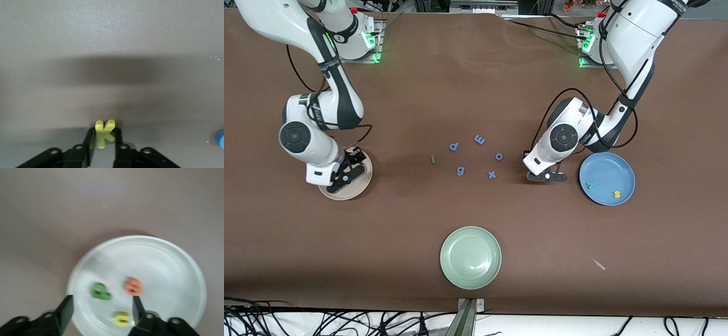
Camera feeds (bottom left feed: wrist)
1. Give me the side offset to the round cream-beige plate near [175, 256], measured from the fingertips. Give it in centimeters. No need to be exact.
Right: 10 cm
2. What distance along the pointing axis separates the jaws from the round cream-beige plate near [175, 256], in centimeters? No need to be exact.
3 cm
